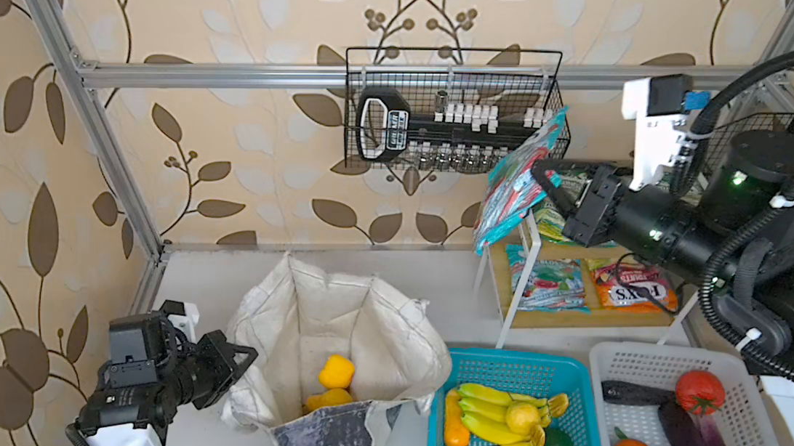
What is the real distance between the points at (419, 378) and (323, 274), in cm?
23.4
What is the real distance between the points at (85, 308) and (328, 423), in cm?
57.9
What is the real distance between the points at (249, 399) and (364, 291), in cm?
24.6
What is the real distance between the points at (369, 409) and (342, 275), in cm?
21.3
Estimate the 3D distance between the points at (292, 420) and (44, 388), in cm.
49.0
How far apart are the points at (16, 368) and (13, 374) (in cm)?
1.1
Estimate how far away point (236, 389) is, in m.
0.73
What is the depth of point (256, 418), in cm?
71.4
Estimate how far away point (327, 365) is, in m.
0.96
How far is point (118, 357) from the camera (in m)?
0.59
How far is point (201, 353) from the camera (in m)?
0.71
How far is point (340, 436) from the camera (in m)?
0.75
